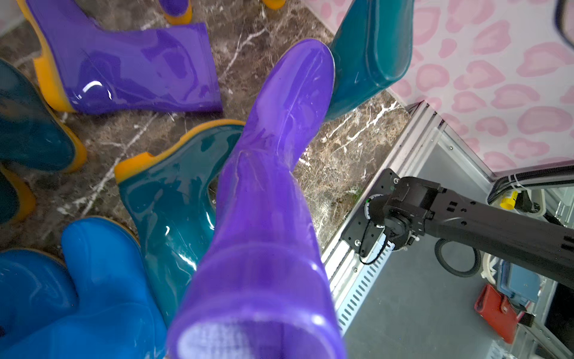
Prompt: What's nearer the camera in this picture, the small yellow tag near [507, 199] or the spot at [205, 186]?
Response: spot at [205, 186]

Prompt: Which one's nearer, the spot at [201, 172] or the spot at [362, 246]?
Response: spot at [201, 172]

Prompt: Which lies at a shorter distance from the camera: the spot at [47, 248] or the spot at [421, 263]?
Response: spot at [47, 248]

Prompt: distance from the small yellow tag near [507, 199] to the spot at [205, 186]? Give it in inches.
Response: 29.7

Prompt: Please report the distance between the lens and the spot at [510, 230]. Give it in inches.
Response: 9.9

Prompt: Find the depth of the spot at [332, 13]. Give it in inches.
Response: 21.5

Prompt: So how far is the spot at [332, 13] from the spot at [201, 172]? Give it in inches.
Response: 21.2

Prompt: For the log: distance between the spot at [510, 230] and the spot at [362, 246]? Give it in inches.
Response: 9.2

